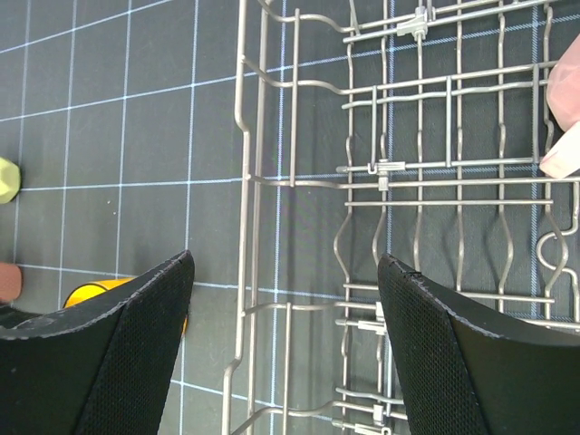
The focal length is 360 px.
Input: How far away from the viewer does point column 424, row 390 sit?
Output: 0.096 metres
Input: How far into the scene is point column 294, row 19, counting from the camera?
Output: 0.322 metres
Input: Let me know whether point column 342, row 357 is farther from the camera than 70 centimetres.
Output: no
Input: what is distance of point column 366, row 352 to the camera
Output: 0.299 metres
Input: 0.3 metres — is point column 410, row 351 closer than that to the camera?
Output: yes
